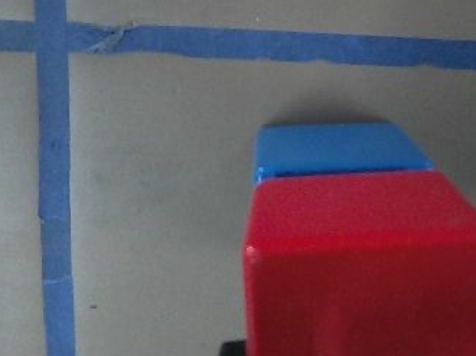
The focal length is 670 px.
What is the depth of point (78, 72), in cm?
21.8
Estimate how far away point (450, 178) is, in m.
0.24
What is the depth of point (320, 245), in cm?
12.6
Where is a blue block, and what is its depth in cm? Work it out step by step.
Pixel: (331, 152)
Edge pixels: (255, 156), (413, 142)
Size in pixels = sqrt((413 - 255)^2 + (156 - 142)^2) = 159 px
Actual size: about 4.8 cm
Depth = focal length * actual size / size in pixels = 670 * 4.8 / 159 = 20.2 cm
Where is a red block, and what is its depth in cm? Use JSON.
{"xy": [367, 322], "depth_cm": 12.7}
